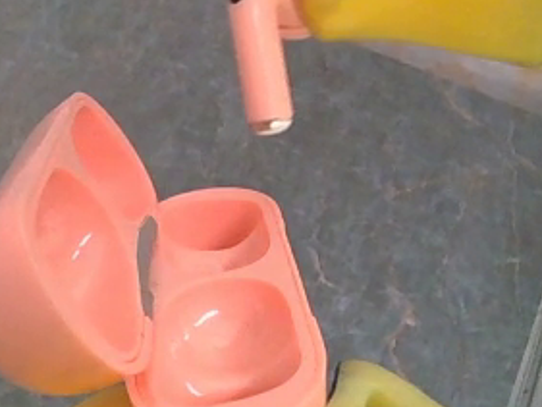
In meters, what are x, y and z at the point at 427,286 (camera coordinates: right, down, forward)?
(0.111, 0.059, 0.560)

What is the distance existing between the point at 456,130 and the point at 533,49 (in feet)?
2.068

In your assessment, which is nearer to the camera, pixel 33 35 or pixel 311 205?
pixel 311 205

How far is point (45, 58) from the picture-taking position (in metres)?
0.692

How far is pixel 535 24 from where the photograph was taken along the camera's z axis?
98 mm

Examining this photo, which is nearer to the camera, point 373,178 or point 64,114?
point 64,114

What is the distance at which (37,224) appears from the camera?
7.8 cm

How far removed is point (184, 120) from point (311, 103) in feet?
0.420

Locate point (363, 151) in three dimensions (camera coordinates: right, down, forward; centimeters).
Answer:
(8.0, -4.6, 66.9)

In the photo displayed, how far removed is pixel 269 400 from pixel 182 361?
0.040ft

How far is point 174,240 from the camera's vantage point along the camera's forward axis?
0.365 ft

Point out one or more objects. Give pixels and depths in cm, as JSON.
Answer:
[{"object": "open pink case", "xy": [215, 342], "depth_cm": 8.7}, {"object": "pink earbud", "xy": [269, 33], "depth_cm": 9.9}]

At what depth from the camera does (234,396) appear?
81 mm

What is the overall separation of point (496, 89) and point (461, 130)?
5.34 inches

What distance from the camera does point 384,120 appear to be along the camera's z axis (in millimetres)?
709

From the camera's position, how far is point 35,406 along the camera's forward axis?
0.432 meters

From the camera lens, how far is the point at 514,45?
10.5 centimetres
